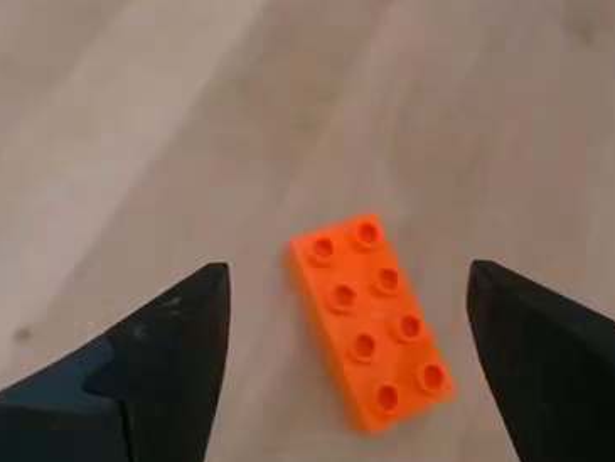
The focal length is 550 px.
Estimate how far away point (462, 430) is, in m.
0.180
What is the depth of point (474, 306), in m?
0.101
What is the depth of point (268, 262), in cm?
19.0
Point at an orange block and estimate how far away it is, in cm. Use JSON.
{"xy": [385, 361], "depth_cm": 16.3}
